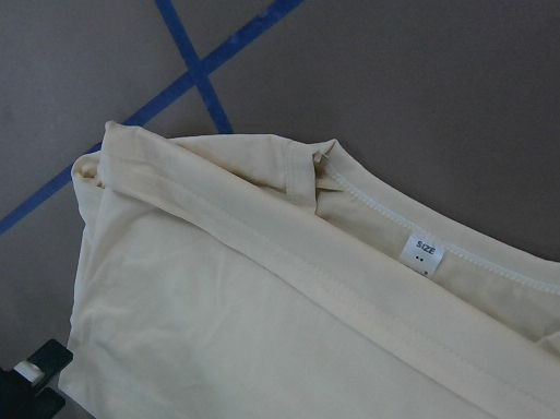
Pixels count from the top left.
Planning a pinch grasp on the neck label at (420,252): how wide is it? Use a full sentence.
The real width of the neck label at (420,252) is roughly 0.021 m.

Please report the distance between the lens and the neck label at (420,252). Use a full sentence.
The z-distance from the camera to the neck label at (420,252) is 0.273 m.

